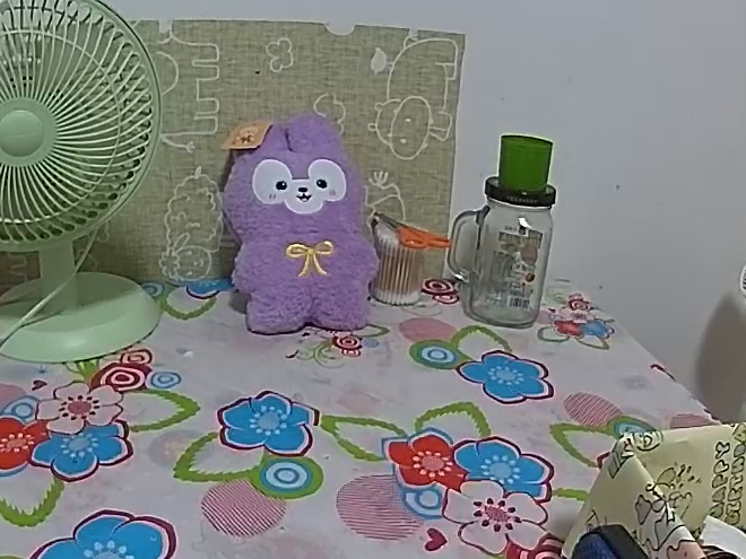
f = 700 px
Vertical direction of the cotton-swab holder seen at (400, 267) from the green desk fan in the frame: down
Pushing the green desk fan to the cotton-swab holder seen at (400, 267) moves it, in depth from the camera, farther
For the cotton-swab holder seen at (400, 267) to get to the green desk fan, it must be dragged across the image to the left.
